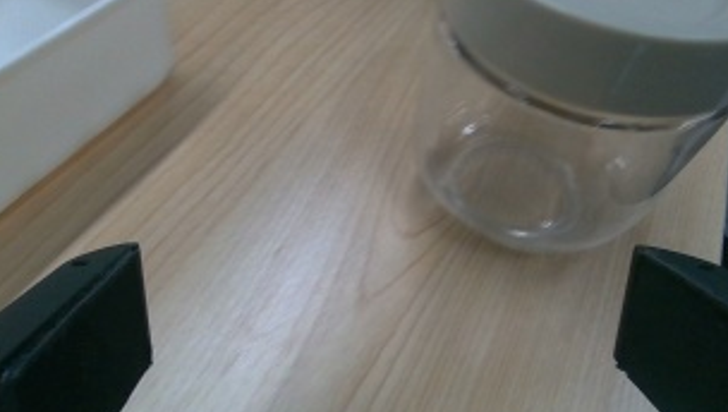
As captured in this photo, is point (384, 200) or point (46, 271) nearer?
point (46, 271)

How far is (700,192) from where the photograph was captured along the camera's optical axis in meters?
0.202

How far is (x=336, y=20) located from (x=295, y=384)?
0.597 feet

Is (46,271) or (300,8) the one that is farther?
(300,8)

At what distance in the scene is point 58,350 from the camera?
2.53 inches

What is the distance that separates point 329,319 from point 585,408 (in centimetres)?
7.6

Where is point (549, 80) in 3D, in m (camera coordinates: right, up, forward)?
(0.041, 0.028, 0.118)

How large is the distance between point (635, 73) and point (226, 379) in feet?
0.410

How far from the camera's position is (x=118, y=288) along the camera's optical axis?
8.0cm

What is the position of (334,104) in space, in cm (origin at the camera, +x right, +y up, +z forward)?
(-1.3, 4.2, 21.8)

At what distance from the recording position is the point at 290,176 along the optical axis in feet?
0.626

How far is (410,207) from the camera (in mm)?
186

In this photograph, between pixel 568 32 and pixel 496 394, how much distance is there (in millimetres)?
95

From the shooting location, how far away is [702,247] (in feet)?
0.609

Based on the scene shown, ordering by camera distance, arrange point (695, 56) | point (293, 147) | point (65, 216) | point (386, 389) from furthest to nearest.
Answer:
point (293, 147), point (65, 216), point (386, 389), point (695, 56)

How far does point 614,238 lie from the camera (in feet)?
0.583

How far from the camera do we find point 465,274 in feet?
0.558

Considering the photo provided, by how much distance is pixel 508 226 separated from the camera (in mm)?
164

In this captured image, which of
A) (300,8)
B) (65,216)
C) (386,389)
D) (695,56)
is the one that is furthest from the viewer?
(300,8)

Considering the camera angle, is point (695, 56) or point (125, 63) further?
point (125, 63)

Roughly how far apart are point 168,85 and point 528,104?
0.504 ft

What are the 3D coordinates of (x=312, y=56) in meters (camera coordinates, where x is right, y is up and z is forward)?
(-0.024, 0.068, 0.239)

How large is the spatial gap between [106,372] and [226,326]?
0.076 m
